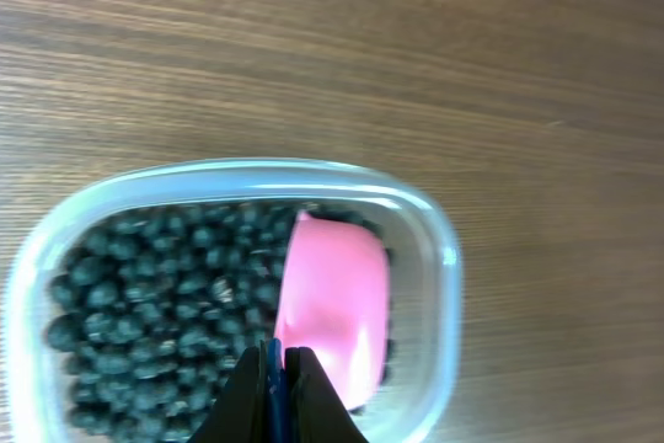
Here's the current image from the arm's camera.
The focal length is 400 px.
the bowl seen at column 310, row 176 offset from the fingertips along pointing direction	6.3 centimetres
offset from gripper axis to the bowl seen at column 310, row 176	1.0 centimetres to the right; 2.7 centimetres up
